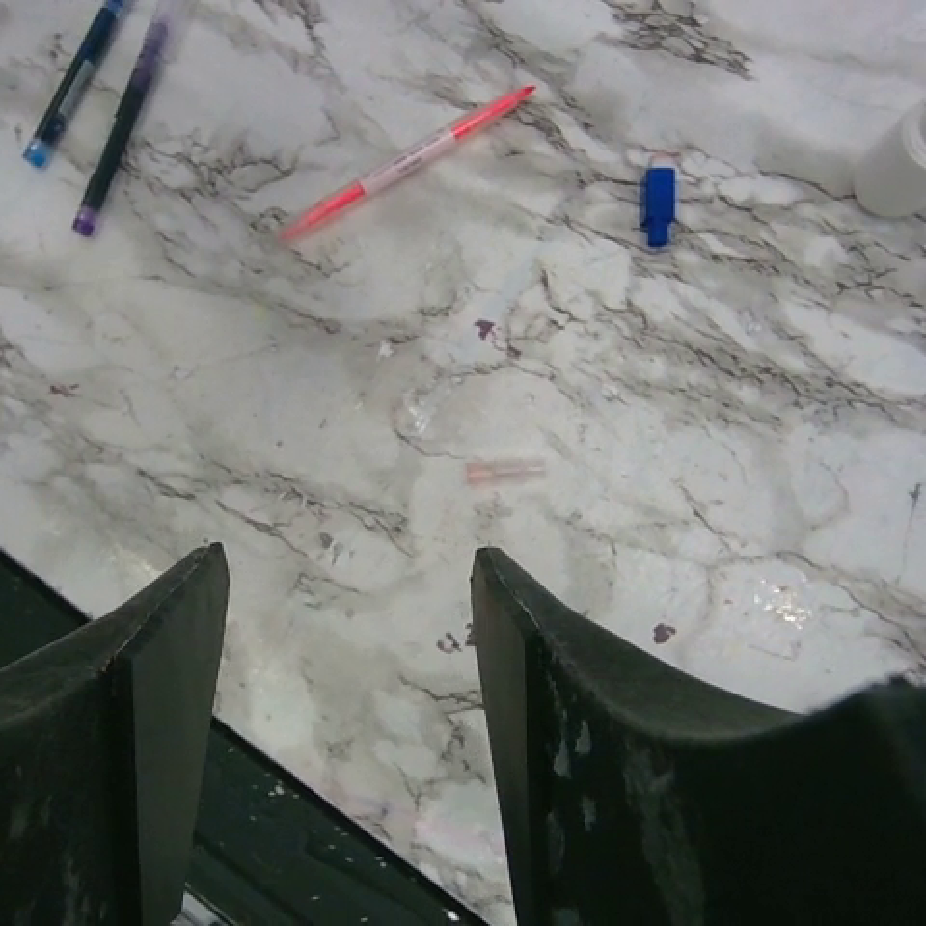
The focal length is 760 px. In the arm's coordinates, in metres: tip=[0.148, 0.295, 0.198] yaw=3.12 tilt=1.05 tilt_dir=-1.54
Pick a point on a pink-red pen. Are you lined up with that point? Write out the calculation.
Pink-red pen: pixel (444, 139)
Where the gripper would land if it went straight down: (405, 588)
Gap right in the image ≈ 0.024 m
Gap up in the image ≈ 0.203 m
Image right, in the arm's axes = (cos(yaw), sin(yaw)) = (cos(3.12), sin(3.12)) = (-1.000, 0.022)
Image up, in the arm's axes = (-sin(yaw), cos(yaw)) = (-0.022, -1.000)
Move = gap right · image right + gap up · image up = 0.024 · (-1.000, 0.022) + 0.203 · (-0.022, -1.000) = (-0.028, -0.202) m
Goal = tip + move = (0.148, 0.295) + (-0.028, -0.202) = (0.120, 0.093) m
Distance to move = √((-0.028)² + (-0.202)²) = 0.204 m
Lined up (within 0.02 m)? 0.204 ≥ 0.02, so no
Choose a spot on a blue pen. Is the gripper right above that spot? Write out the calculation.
Blue pen: pixel (97, 39)
Where the gripper would land if it went straight down: (405, 588)
Gap right in the image ≈ -0.146 m
Gap up in the image ≈ 0.272 m
Image right, in the arm's axes = (cos(yaw), sin(yaw)) = (cos(3.12), sin(3.12)) = (-1.000, 0.022)
Image up, in the arm's axes = (-sin(yaw), cos(yaw)) = (-0.022, -1.000)
Move = gap right · image right + gap up · image up = -0.146 · (-1.000, 0.022) + 0.272 · (-0.022, -1.000) = (0.140, -0.275) m
Goal = tip + move = (0.148, 0.295) + (0.140, -0.275) = (0.288, 0.020) m
Distance to move = √(0.140² + (-0.275)²) = 0.309 m
Lined up (within 0.02 m)? 0.309 ≥ 0.02, so no
